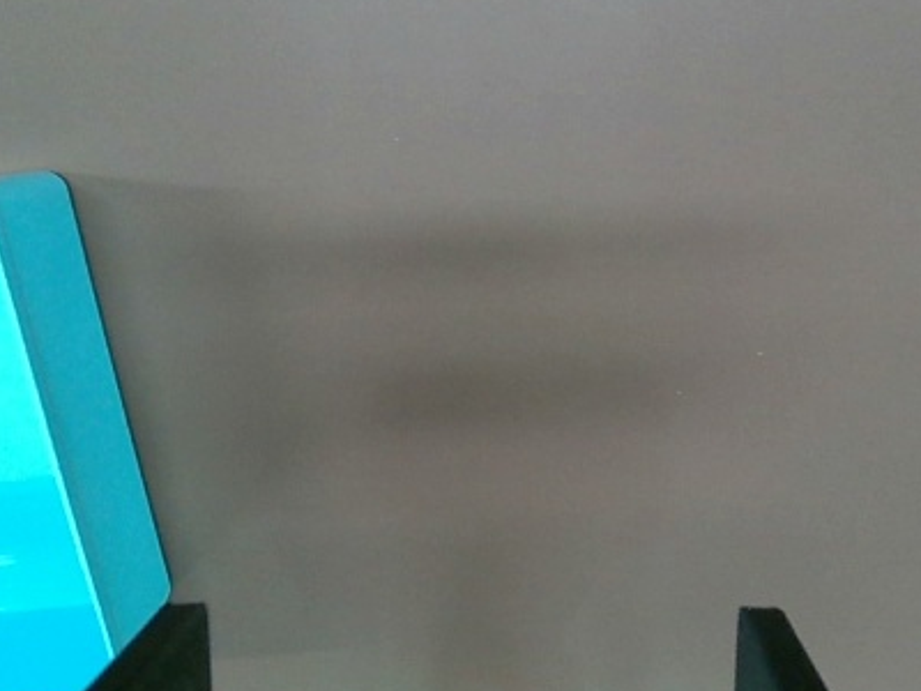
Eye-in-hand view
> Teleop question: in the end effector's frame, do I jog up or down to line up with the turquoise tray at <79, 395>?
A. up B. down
B. down
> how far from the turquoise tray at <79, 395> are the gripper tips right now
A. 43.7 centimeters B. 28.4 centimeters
A. 43.7 centimeters
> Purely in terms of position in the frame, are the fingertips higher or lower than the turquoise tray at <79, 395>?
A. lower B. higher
A. lower
